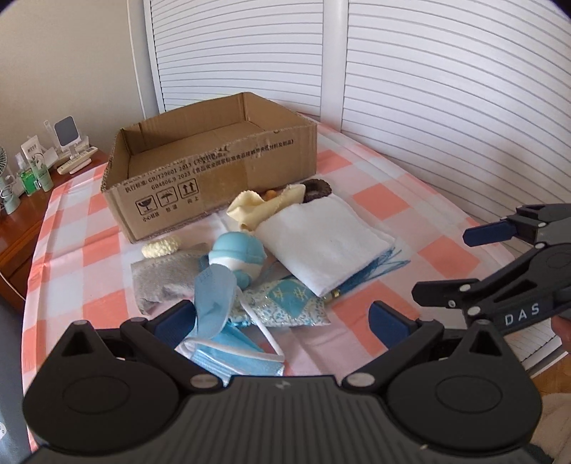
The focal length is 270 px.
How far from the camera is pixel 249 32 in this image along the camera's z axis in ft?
1.689

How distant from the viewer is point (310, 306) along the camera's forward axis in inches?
7.70

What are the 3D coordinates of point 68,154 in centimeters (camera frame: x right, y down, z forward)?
(-65.8, -26.1, 58.6)

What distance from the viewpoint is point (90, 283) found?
0.775 ft

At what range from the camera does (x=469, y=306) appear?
0.120 meters

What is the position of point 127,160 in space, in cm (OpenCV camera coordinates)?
(-26.6, -13.6, 38.4)

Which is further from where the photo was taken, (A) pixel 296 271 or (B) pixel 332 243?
(B) pixel 332 243

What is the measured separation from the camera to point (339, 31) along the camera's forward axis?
0.377 metres

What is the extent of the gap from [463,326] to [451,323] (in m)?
0.012

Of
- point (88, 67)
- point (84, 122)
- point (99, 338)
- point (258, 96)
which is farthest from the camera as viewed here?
point (84, 122)

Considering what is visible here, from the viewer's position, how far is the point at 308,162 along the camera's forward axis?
1.076 feet

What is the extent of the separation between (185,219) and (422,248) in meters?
0.264

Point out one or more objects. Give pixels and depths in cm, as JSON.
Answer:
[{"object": "grey cloth", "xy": [164, 275], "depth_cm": 22.0}, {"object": "crumpled blue face mask", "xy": [228, 343], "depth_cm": 17.8}]

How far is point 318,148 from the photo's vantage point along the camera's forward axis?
41.6 cm

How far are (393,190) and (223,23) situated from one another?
63.3 centimetres

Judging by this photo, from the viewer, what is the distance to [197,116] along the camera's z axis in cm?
44.6

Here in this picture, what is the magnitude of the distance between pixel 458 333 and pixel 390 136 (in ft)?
1.554

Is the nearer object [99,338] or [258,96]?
[99,338]
